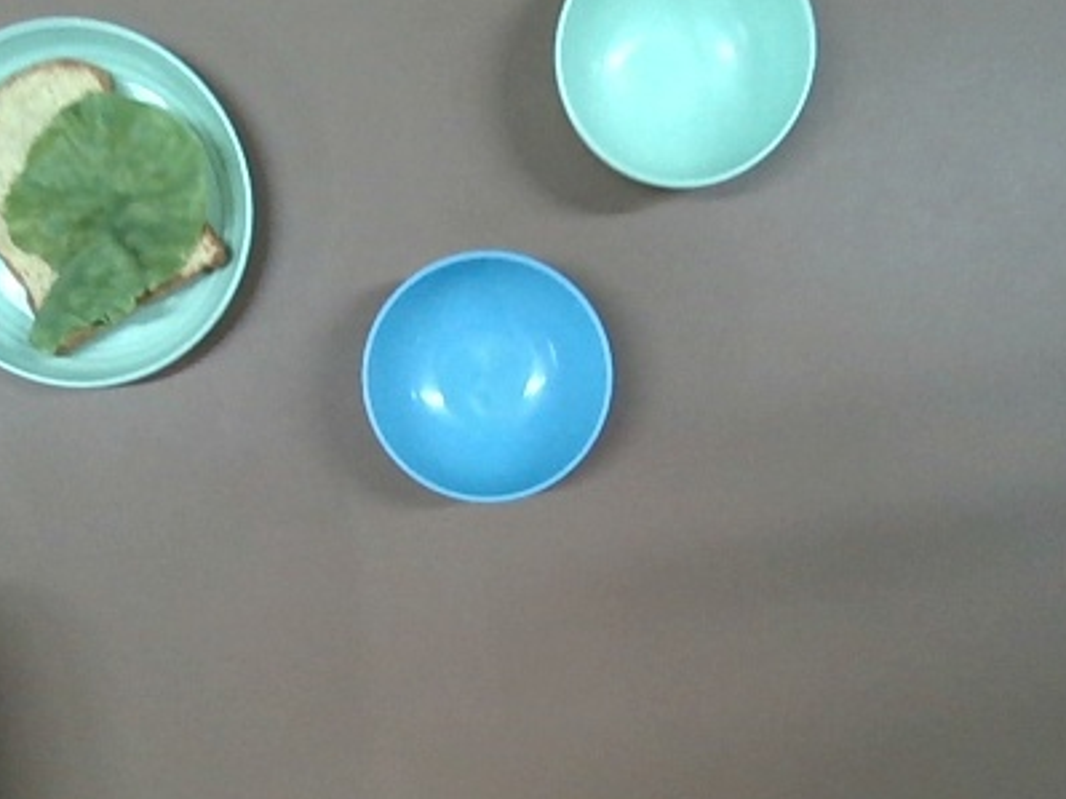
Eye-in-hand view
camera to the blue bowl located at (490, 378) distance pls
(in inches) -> Somewhere near 23.8 inches.
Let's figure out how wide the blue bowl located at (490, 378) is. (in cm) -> Close to 13.7 centimetres.
